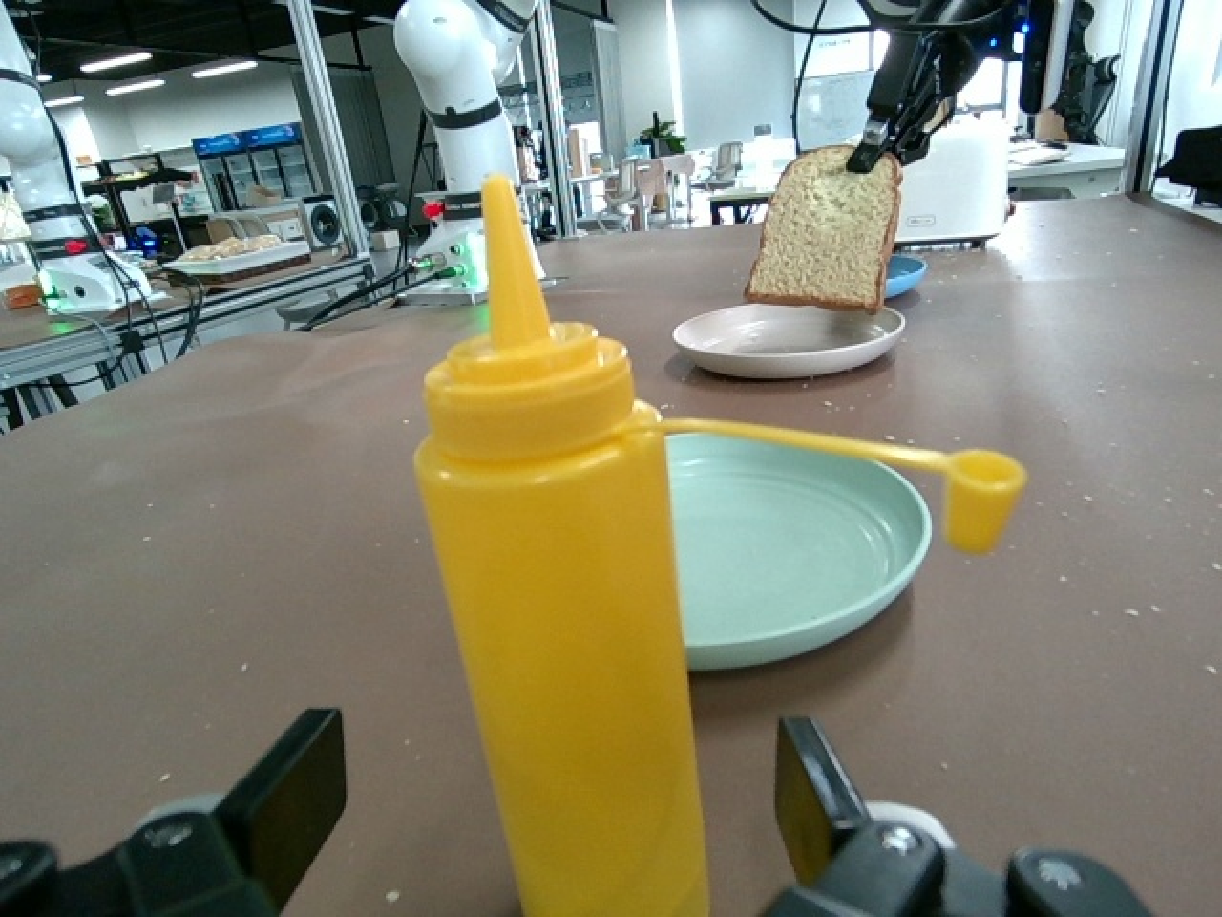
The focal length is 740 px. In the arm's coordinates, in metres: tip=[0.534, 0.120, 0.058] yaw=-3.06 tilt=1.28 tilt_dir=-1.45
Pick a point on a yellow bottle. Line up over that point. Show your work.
Yellow bottle: pixel (564, 629)
Spot straight below the gripper: (567, 730)
Error right in the picture ≈ 0.007 m
Error up in the picture ≈ -0.018 m, after correcting for the viewing angle (in raw pixels, the point is above the landing spot)
Picture right, in the arm's axes = (cos(yaw), sin(yaw)) = (cos(-3.06), sin(-3.06)) = (-0.997, -0.082)
Picture up, in the arm's axes = (-sin(yaw), cos(yaw)) = (0.082, -0.997)
Move = error right × picture right + error up × picture up = 0.007 × (-0.997, -0.082) + (-0.018) × (0.082, -0.997) = (-0.008, 0.017) m
Target = tip + move = (0.534, 0.120) + (-0.008, 0.017) = (0.526, 0.137) m
Distance to move = √((-0.008)² + 0.017²) = 0.019 m
Lined up before moving (within 0.02 m)? 0.019 < 0.02, so yes
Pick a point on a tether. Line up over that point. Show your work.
Tether: pixel (982, 497)
Spot straight below the gripper: (567, 730)
Error right in the picture ≈ 0.069 m
Error up in the picture ≈ -0.040 m, after correcting for the viewing angle (in raw pixels, the point is above the landing spot)
Picture right, in the arm's axes = (cos(yaw), sin(yaw)) = (cos(-3.06), sin(-3.06)) = (-0.997, -0.082)
Picture up, in the arm's axes = (-sin(yaw), cos(yaw)) = (0.082, -0.997)
Move = error right × picture right + error up × picture up = 0.069 × (-0.997, -0.082) + (-0.040) × (0.082, -0.997) = (-0.072, 0.034) m
Target = tip + move = (0.534, 0.120) + (-0.072, 0.034) = (0.462, 0.154) m
Distance to move = √((-0.072)² + 0.034²) = 0.080 m
Lined up before moving (within 0.02 m)? 0.080 ≥ 0.02, so no
